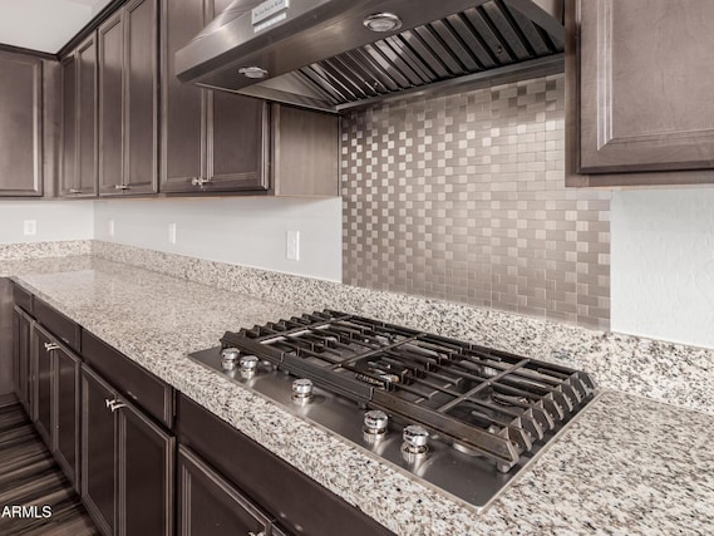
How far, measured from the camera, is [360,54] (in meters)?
1.26

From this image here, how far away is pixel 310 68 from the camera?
140cm

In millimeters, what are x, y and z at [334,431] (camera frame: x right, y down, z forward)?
(-40, 290, 891)

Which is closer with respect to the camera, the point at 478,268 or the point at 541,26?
the point at 541,26

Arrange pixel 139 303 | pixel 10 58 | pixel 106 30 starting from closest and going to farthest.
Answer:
pixel 139 303
pixel 106 30
pixel 10 58

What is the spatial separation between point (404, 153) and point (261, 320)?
2.42 ft

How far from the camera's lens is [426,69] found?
1275 millimetres

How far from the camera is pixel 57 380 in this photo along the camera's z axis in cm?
225

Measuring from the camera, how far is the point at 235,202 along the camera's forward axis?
229 cm

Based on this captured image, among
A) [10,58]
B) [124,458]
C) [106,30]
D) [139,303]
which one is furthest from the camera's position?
[10,58]

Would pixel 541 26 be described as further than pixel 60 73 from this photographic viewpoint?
No

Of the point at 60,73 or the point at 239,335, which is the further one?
the point at 60,73

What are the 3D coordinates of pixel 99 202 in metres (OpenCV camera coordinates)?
(-1.92, -0.49, 3.78)

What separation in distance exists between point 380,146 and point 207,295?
1064 mm

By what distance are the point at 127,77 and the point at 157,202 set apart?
78 centimetres

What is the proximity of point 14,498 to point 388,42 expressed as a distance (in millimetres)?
2396

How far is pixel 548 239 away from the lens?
120 centimetres

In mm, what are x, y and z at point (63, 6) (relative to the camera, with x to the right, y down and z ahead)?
(-1901, -1691, 3275)

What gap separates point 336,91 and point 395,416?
102cm

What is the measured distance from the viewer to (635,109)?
722mm

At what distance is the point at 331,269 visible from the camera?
1802 mm

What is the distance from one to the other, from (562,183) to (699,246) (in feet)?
1.01

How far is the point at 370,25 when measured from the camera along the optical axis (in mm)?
938
